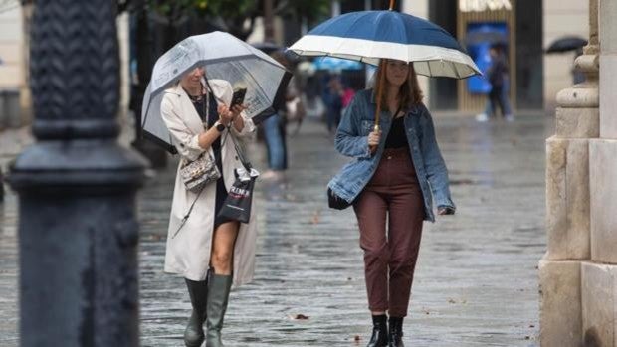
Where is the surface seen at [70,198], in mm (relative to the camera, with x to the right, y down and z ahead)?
(-622, 65, 9133)

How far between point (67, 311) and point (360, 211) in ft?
31.4

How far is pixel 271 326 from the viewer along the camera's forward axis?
20.2m

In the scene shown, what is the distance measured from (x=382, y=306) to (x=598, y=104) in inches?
73.1

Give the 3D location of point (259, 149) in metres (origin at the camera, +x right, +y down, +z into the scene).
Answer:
(-0.87, -0.42, 61.81)

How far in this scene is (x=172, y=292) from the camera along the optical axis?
23.5 metres

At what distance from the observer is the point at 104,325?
9234 mm

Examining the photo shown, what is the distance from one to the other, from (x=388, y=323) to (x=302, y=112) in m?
51.7

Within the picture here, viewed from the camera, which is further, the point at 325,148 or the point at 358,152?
the point at 325,148

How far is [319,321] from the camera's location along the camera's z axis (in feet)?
67.8

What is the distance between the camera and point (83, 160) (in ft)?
30.0

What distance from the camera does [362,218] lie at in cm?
1866

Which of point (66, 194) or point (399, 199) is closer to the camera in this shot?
point (66, 194)

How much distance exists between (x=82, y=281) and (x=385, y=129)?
946 cm

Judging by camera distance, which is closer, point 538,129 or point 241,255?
point 241,255

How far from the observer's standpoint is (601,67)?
17.3 meters

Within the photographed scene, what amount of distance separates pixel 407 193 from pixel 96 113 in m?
9.45

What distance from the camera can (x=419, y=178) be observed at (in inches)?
730

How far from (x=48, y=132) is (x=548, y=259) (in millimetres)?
8927

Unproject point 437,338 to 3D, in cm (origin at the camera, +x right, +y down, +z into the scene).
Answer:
(71, 91, 1937)

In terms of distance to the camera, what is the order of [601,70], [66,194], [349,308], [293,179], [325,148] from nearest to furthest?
[66,194] < [601,70] < [349,308] < [293,179] < [325,148]

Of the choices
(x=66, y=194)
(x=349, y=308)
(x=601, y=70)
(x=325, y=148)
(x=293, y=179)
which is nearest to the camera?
(x=66, y=194)

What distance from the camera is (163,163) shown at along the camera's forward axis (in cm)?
5122
